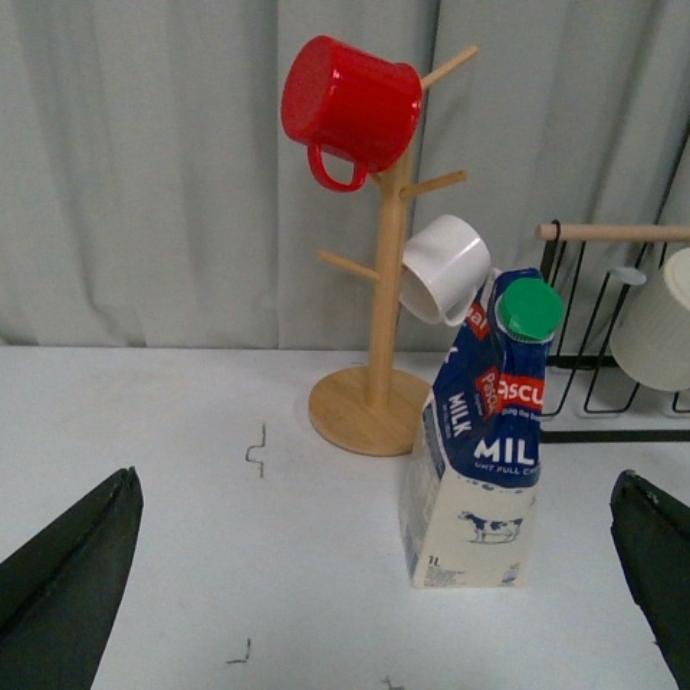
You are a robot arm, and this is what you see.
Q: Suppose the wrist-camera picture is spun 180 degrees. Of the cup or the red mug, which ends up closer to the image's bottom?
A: the red mug
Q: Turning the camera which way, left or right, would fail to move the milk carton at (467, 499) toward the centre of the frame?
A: left
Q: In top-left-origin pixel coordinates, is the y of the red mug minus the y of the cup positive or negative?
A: negative
